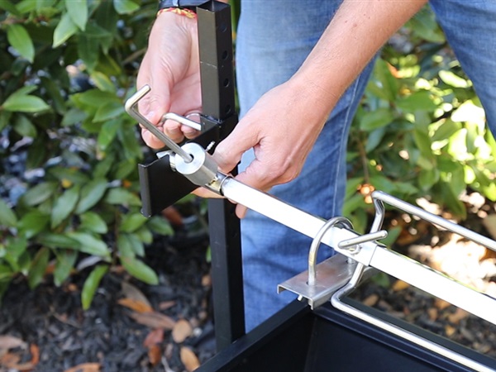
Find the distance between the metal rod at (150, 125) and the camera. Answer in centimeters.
The depth is 119.6 cm.
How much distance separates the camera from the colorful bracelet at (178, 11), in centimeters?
The colorful bracelet at (178, 11) sits about 153.4 cm away.
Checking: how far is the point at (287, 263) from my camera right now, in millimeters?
It's roughly 1870 mm from the lens.
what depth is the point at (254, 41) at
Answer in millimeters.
Close to 1729 mm.
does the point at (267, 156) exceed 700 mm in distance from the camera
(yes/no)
yes
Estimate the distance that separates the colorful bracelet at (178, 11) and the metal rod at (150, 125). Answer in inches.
Around 14.9 in, point to point.
